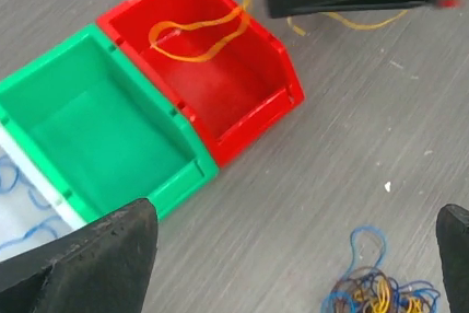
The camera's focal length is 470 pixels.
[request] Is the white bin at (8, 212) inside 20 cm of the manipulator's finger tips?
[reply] No.
